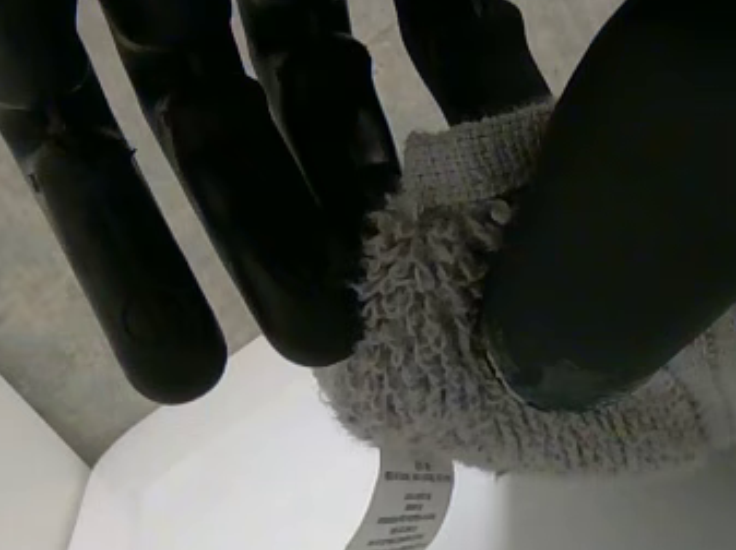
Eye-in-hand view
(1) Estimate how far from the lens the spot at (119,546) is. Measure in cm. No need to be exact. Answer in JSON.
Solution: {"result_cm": 53}
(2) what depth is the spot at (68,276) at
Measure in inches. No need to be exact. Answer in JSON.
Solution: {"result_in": 28}
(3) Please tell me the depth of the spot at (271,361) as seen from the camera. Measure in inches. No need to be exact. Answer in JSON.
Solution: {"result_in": 26}
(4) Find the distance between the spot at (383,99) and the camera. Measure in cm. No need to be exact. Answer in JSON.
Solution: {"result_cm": 72}
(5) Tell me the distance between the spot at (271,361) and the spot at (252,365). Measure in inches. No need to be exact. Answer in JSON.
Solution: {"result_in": 1}
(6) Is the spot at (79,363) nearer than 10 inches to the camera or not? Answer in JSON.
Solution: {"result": false}
